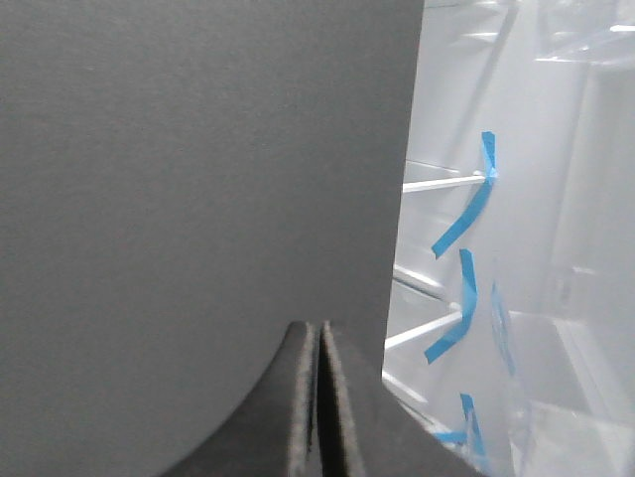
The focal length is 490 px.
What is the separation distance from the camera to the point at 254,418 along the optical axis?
0.072 meters

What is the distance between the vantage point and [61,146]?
276 millimetres

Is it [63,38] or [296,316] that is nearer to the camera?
[63,38]

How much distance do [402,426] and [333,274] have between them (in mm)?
341

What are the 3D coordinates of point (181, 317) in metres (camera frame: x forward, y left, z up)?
(0.338, 0.094, -0.068)

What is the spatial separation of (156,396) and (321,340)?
27.7cm

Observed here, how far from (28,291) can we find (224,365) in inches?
5.81

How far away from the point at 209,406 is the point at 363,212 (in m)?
0.195

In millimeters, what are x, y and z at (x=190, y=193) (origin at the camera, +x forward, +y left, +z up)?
(326, 85, 17)

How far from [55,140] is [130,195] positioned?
0.166 feet

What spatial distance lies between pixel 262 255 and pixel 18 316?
6.22 inches

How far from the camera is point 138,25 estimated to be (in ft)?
0.959

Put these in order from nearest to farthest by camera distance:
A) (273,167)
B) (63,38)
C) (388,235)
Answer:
(63,38) < (273,167) < (388,235)

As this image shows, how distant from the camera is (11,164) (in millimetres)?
263

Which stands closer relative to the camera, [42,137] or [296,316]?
[42,137]

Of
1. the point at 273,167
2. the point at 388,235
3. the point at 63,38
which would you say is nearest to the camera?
the point at 63,38

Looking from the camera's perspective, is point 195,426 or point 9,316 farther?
point 195,426

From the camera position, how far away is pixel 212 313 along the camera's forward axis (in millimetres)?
353

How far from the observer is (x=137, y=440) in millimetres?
337

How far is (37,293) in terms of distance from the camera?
281mm

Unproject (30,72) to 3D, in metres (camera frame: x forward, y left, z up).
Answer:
(0.262, 0.152, 0.078)

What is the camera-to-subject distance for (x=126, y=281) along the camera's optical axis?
12.20 inches

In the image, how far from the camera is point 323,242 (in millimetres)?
399
